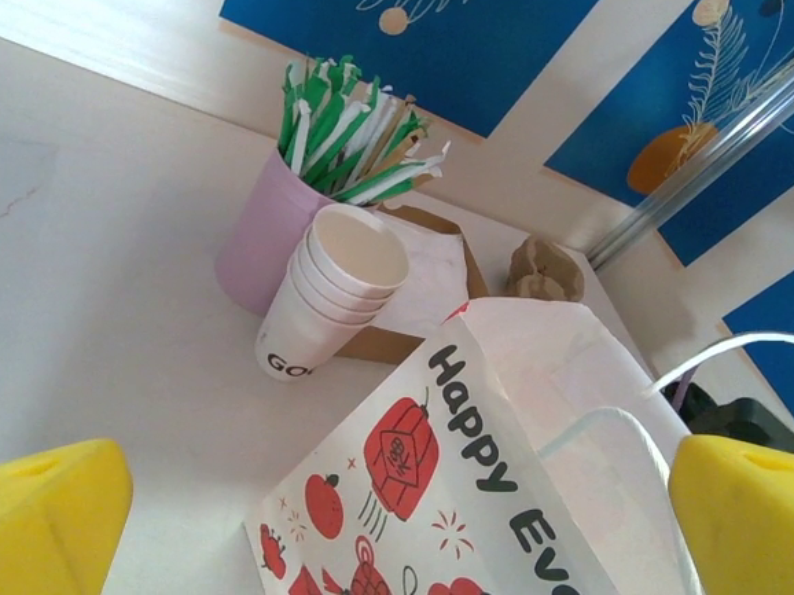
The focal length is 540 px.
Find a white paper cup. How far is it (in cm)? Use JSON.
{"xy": [356, 250], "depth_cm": 41.2}
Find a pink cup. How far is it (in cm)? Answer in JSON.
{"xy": [283, 204], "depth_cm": 45.1}
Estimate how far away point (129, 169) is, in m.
0.563
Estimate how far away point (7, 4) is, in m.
0.567
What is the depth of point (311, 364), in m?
0.476
